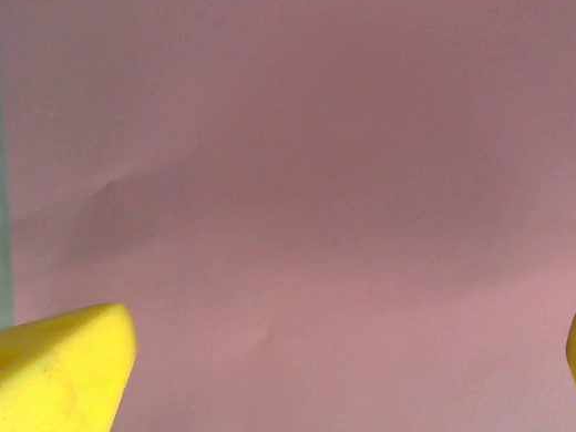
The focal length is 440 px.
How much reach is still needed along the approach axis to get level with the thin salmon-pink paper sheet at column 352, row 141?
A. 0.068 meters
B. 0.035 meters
B. 0.035 meters
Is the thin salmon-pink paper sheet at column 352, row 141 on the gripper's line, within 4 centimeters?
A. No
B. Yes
B. Yes
